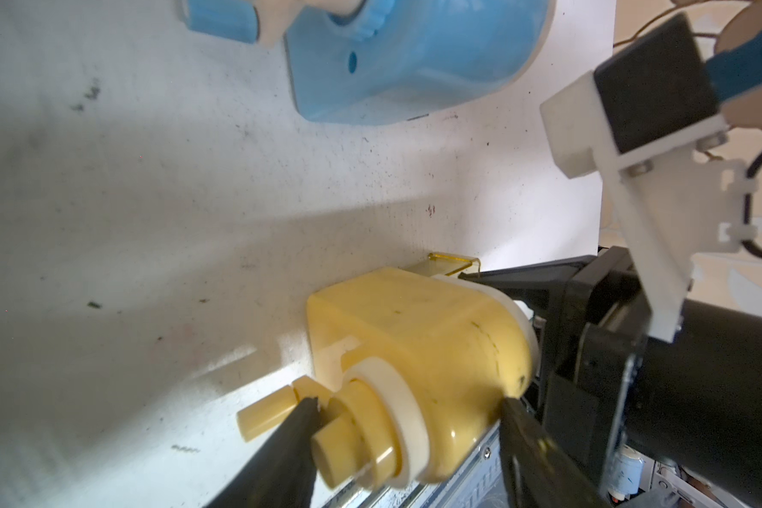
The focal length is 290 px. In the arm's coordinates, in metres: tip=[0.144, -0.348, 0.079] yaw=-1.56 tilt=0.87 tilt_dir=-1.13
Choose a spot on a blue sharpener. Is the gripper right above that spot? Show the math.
Blue sharpener: pixel (414, 55)
Spot straight below the gripper: (409, 412)
Offset right in the image ≈ -0.005 m
Offset up in the image ≈ 0.098 m
Image right, in the arm's axes = (cos(yaw), sin(yaw)) = (cos(-1.56), sin(-1.56)) = (0.011, -1.000)
Image up, in the arm's axes = (-sin(yaw), cos(yaw)) = (1.000, 0.011)
Move = offset right × image right + offset up × image up = -0.005 × (0.011, -1.000) + 0.098 × (1.000, 0.011) = (0.098, 0.006) m
Goal = tip + move = (0.144, -0.348) + (0.098, 0.006) = (0.242, -0.342) m
Length of the move = √(0.098² + 0.006²) = 0.098 m
Lined up (within 0.02 m)? 0.098 ≥ 0.02, so no
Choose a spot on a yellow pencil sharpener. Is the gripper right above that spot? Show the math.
Yellow pencil sharpener: pixel (426, 331)
Spot straight below the gripper: (409, 412)
Offset right in the image ≈ 0.008 m
Offset up in the image ≈ 0.024 m
Image right, in the arm's axes = (cos(yaw), sin(yaw)) = (cos(-1.56), sin(-1.56)) = (0.011, -1.000)
Image up, in the arm's axes = (-sin(yaw), cos(yaw)) = (1.000, 0.011)
Move = offset right × image right + offset up × image up = 0.008 × (0.011, -1.000) + 0.024 × (1.000, 0.011) = (0.024, -0.008) m
Goal = tip + move = (0.144, -0.348) + (0.024, -0.008) = (0.168, -0.356) m
Length of the move = √(0.024² + (-0.008)²) = 0.025 m
Lined up (within 0.02 m)? 0.025 ≥ 0.02, so no
